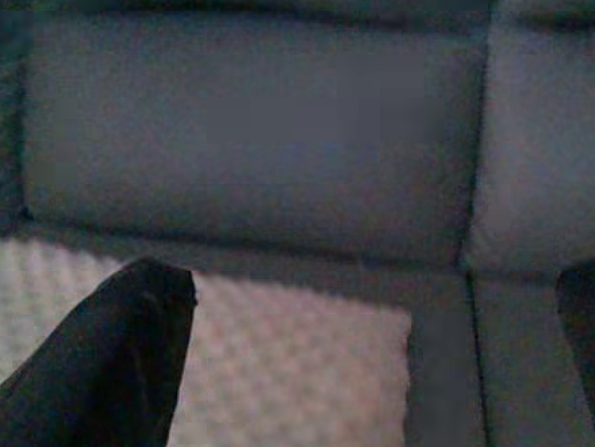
Can you measure the surface at [34, 103] to the pillow seen at [271, 427]? (in cm) Answer: about 43.6 cm
How far does the camera sit from the surface at [429, 335]? (in cm) Answer: about 45.5 cm
Which has the larger depth value, the pillow seen at [271, 427] or the surface at [214, 68]? Answer: the surface at [214, 68]
